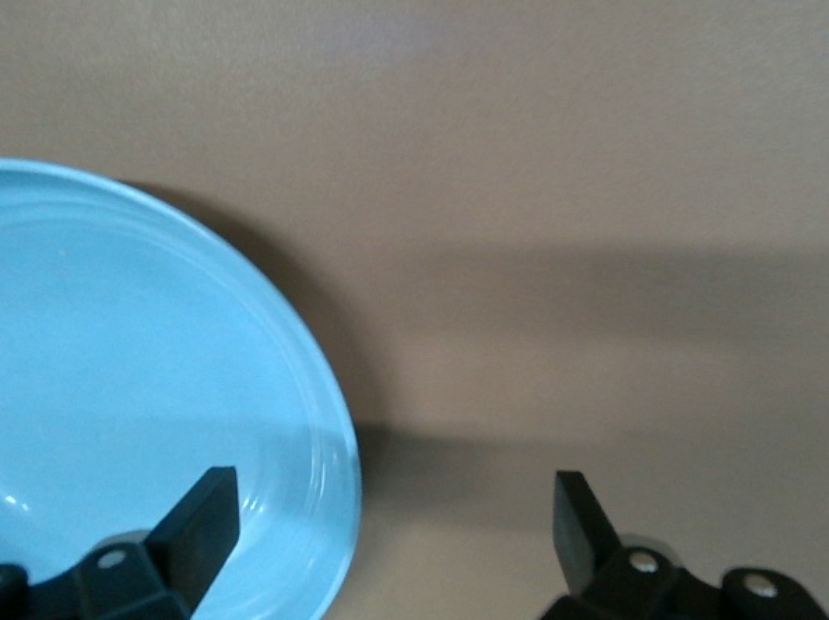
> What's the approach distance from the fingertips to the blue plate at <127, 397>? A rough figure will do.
Estimated 3 cm.
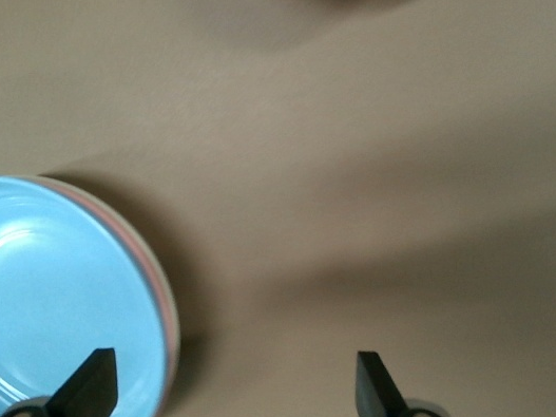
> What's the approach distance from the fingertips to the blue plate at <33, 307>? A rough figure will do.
Estimated 12 cm.
